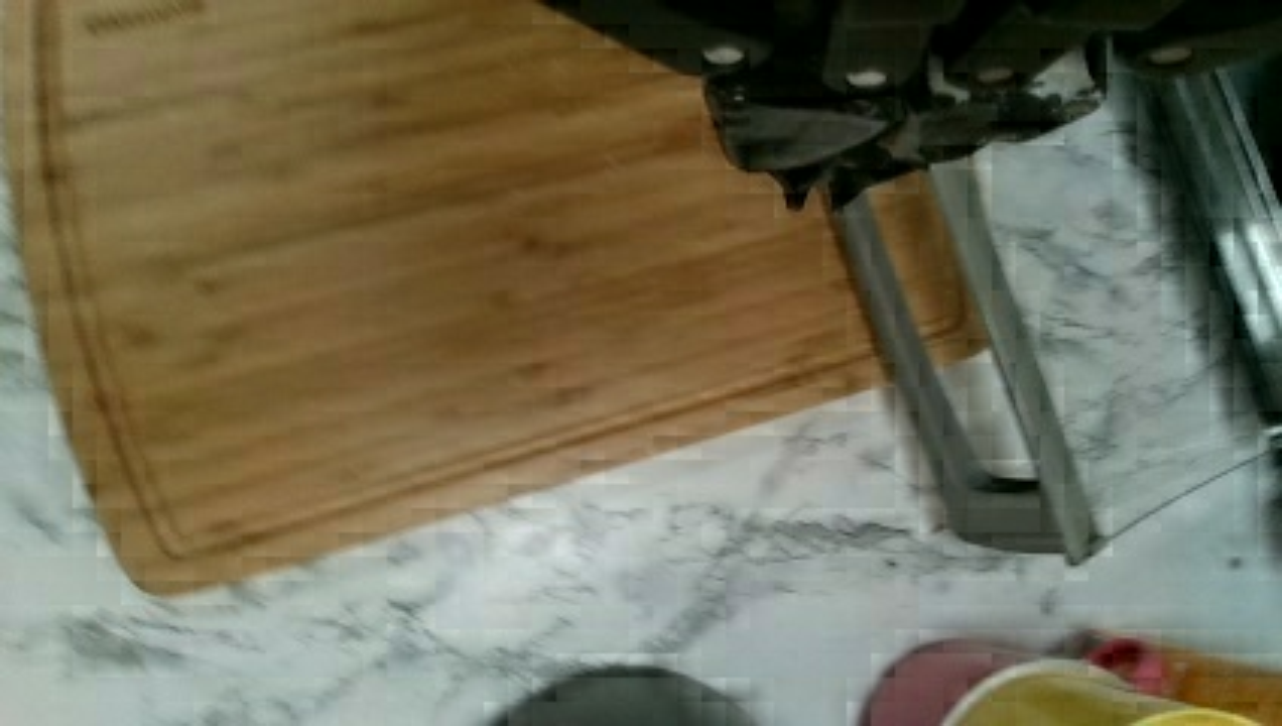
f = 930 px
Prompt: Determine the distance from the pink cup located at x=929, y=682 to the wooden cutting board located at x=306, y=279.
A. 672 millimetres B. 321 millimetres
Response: B

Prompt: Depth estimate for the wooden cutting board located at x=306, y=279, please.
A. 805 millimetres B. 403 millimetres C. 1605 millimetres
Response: B

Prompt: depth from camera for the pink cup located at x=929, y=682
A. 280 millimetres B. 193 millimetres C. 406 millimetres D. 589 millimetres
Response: C

